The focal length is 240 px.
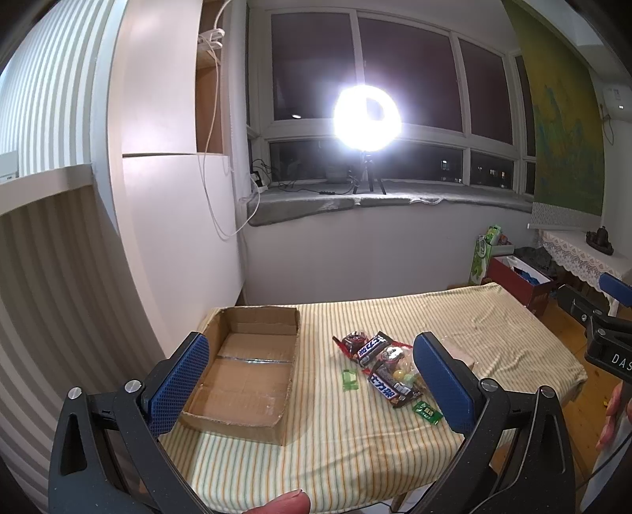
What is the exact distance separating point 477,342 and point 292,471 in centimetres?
41.5

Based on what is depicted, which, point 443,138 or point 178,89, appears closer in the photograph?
point 178,89

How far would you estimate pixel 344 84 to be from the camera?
133.5cm

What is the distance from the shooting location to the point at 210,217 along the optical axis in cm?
64.9

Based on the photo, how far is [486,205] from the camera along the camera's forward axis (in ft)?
3.037

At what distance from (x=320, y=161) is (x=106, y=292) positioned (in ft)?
4.976

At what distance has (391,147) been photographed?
1.526 meters

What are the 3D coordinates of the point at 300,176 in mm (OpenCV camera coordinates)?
(-77, -596, 1597)

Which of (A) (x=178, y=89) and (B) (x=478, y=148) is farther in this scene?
(B) (x=478, y=148)

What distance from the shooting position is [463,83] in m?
1.266

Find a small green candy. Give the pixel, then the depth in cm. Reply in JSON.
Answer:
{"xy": [348, 380], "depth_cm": 35.9}

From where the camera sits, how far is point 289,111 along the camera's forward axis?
4.607ft

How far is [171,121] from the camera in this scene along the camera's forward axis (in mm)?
381

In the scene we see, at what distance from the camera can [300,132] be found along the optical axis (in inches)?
56.95

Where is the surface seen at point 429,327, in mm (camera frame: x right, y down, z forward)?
(254, 137, 467)

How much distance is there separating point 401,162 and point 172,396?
1830 millimetres

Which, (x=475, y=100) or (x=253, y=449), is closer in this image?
(x=253, y=449)

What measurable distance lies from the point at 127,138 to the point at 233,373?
1.397 ft
